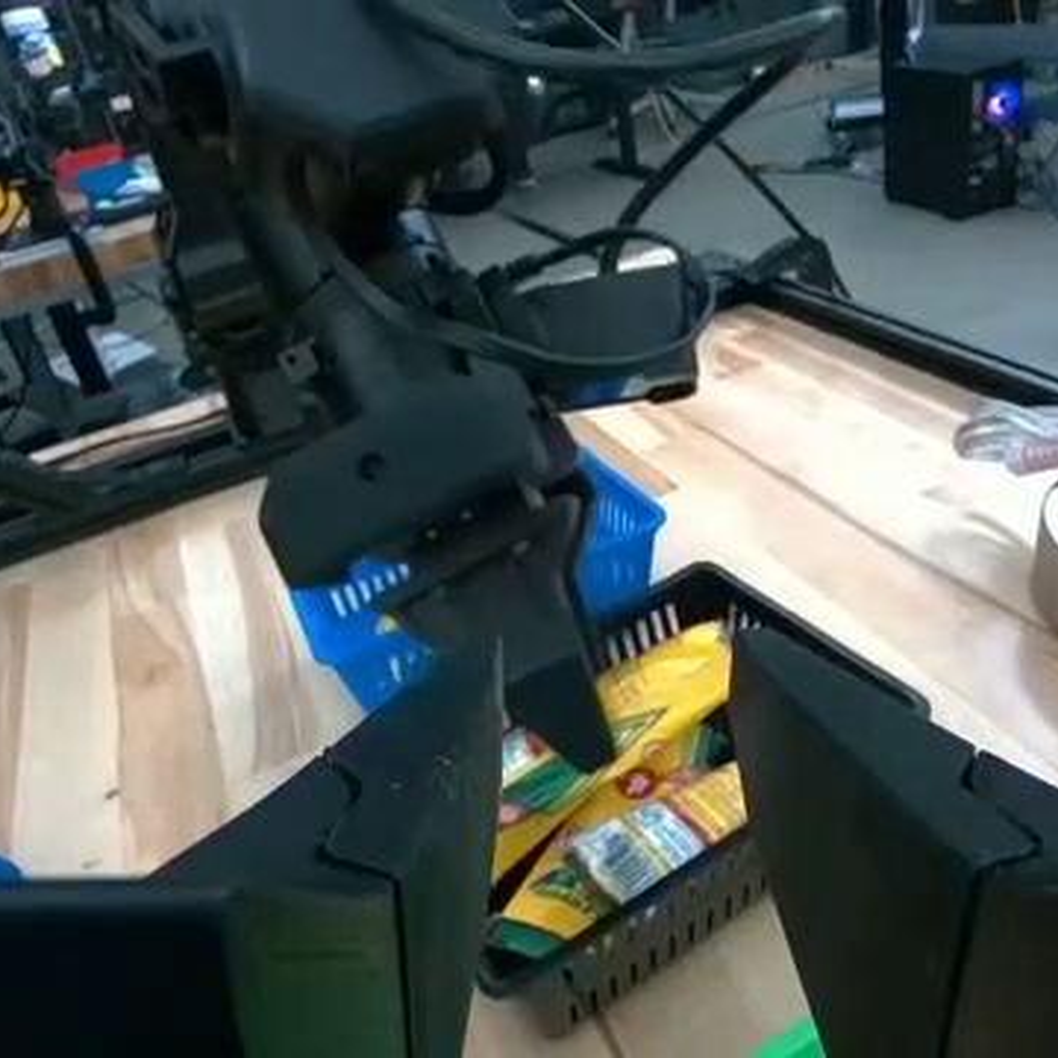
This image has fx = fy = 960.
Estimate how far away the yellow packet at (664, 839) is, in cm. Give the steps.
Physical size ≈ 2.1 cm
Edges: (648, 803), (677, 867)
Size in the image = sqrt((677 - 648)^2 + (867 - 803)^2) = 70 px
Distance from the camera = focal length * physical size / size in the image = 960 * 2.1 / 70 = 28.8 cm
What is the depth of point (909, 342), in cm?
59.9
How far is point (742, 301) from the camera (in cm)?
73.4
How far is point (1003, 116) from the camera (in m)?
3.058
